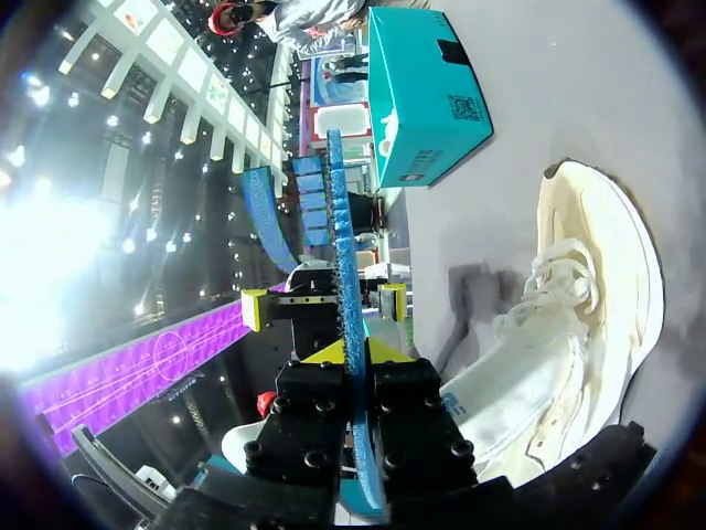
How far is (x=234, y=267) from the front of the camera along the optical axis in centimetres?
631.3

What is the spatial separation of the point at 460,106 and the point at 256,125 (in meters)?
8.382

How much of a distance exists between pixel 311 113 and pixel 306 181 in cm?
250.4

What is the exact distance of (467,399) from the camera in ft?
0.326

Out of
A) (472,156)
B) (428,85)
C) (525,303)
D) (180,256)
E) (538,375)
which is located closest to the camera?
(538,375)

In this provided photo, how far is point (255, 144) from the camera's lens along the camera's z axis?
6.818 m

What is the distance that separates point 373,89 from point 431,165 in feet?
1.079

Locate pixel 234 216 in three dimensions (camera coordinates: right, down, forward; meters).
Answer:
(-3.747, -1.114, 6.341)

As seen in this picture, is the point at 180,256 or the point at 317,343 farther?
the point at 180,256

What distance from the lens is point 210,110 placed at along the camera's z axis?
460.5 cm

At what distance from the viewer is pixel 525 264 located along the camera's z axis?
0.230 meters

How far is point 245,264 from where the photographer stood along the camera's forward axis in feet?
22.364

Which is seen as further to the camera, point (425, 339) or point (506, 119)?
point (425, 339)

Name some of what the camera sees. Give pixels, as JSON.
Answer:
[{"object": "thin insole", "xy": [340, 254]}, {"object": "shoe", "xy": [574, 332]}]

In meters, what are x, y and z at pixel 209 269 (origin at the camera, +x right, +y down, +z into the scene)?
(-3.912, 0.428, 5.246)

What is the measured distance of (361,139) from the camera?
6.892 meters

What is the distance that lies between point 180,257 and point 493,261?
5903 millimetres

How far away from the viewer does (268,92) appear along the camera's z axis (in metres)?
6.723
